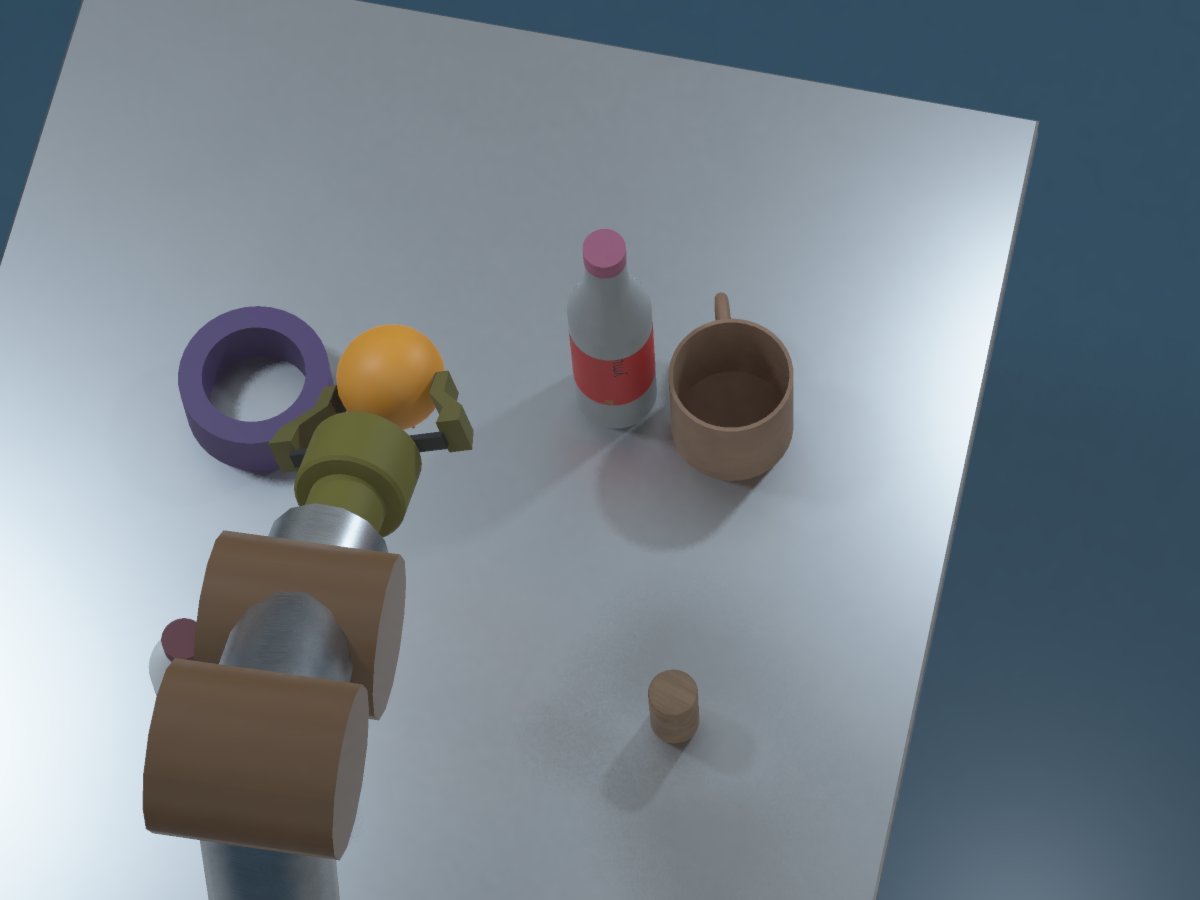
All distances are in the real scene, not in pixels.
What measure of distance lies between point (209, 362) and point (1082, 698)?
3.492 feet

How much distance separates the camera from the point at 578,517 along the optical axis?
3.219 meters

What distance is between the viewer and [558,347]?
10.749 ft

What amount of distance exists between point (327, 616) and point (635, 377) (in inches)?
19.94

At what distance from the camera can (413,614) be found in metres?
3.192

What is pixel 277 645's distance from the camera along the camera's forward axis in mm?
2685

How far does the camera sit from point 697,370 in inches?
127.47

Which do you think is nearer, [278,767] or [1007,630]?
[278,767]

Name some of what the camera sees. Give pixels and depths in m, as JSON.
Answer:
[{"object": "bottle", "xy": [611, 336], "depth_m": 3.115}]

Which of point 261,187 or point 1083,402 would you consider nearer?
point 261,187

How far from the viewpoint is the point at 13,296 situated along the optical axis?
3.312 metres

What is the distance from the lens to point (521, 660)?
3174 mm

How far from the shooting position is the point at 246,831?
8.543 ft

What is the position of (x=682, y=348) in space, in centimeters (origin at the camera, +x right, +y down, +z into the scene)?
(5.9, -7.3, 318.1)

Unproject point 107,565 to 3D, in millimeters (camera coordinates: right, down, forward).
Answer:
(-357, 84, 3218)

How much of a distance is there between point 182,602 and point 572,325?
1.157 feet

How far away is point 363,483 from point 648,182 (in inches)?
21.70
